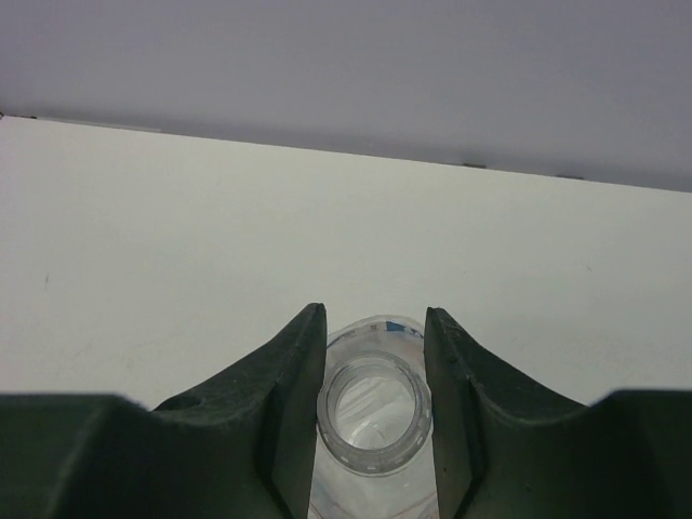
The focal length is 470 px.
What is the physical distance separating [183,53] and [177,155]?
0.369ft

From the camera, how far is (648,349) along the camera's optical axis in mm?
320

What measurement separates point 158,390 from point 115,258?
0.467ft

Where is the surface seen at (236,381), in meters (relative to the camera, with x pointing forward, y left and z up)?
(0.089, 0.020, -0.023)

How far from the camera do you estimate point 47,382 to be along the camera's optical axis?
0.39 meters

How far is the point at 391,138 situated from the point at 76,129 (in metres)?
0.36

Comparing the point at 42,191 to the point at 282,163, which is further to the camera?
the point at 42,191

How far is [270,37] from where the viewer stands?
1.252ft

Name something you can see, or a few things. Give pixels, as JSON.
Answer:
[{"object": "clear blue-labelled bottle", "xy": [374, 404]}]

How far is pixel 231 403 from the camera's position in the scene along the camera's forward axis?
76 millimetres

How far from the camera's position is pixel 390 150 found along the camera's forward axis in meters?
0.46

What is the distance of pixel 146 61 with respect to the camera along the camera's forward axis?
447mm

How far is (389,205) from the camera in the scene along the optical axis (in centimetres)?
42.5

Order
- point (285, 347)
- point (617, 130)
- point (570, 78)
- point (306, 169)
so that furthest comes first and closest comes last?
point (306, 169) → point (617, 130) → point (570, 78) → point (285, 347)

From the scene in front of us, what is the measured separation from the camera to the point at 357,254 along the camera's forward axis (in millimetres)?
405

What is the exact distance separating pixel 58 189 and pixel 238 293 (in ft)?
0.82

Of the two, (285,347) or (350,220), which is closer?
(285,347)

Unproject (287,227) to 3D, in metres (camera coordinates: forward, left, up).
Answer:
(0.432, 0.052, 0.029)
